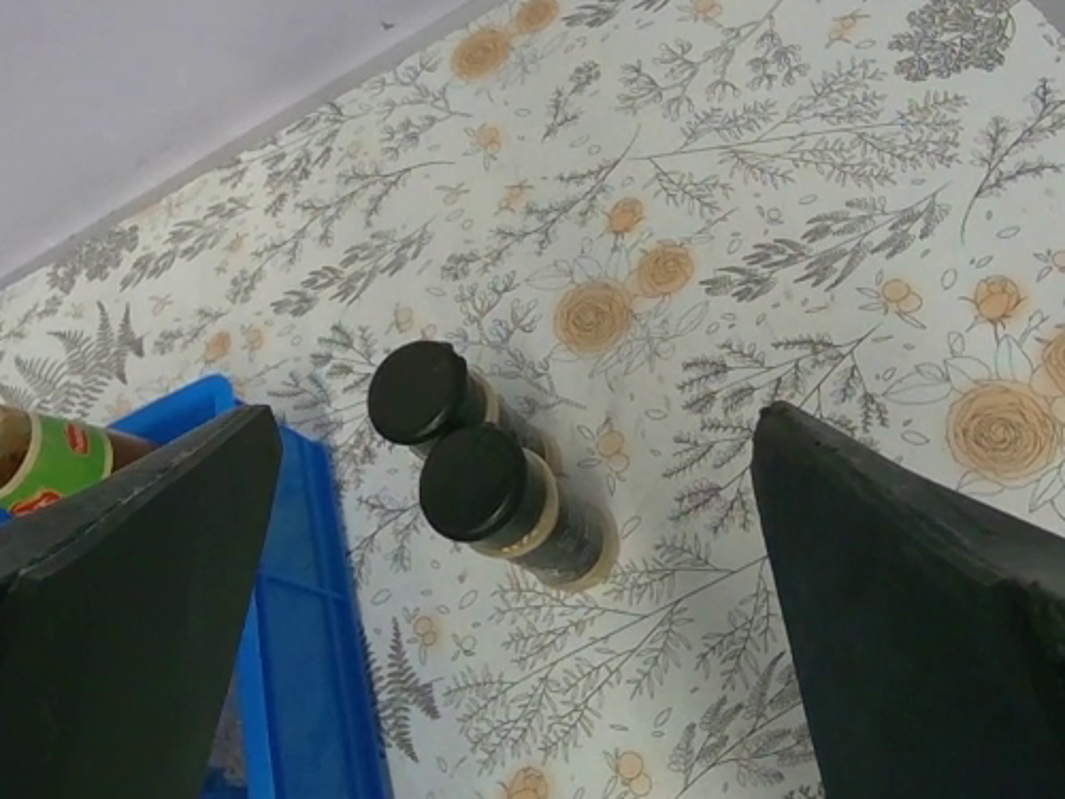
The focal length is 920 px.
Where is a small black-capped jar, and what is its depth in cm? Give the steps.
Location: (497, 503)
Edges: (498, 555), (545, 462)
Size in the image = √((545 − 498)² + (555 − 462)²) = 104 px
True size ≈ 3.6 cm
Depth = focal length × true size ÷ size in the image = 920 × 3.6 ÷ 104 = 31.8 cm
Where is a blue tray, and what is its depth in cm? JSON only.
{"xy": [316, 768], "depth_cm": 34.6}
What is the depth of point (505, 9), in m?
0.567
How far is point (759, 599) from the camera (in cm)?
35.8
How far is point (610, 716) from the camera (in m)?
0.363
